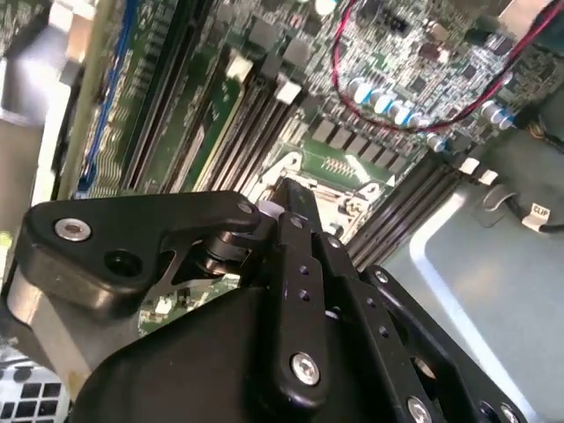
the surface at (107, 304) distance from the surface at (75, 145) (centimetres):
3.4
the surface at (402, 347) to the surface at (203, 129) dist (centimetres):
10.0
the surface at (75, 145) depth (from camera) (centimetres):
7.2
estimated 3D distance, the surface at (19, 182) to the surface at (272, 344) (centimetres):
6.3
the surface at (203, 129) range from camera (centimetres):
13.2
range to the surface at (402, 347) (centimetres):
7.8
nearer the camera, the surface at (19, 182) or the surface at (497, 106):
surface at (19, 182)
